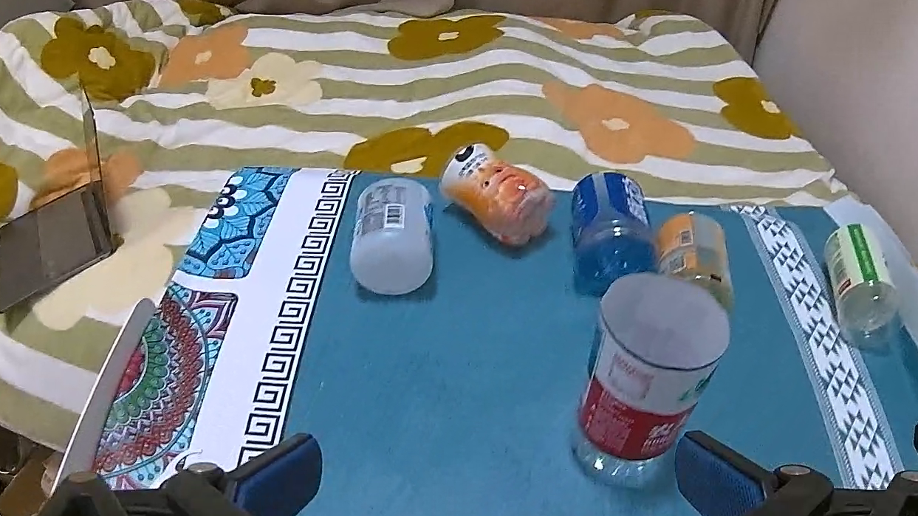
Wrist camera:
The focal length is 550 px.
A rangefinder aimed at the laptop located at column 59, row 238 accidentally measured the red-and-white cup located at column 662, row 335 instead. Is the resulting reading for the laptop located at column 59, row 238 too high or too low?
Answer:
too low
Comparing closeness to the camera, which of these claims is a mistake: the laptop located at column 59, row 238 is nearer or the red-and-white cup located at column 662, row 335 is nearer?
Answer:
the laptop is nearer
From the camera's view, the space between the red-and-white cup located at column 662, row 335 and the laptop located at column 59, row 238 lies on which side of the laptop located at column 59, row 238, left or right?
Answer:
right
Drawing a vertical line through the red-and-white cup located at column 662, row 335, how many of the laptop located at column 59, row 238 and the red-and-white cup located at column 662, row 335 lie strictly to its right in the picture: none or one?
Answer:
none
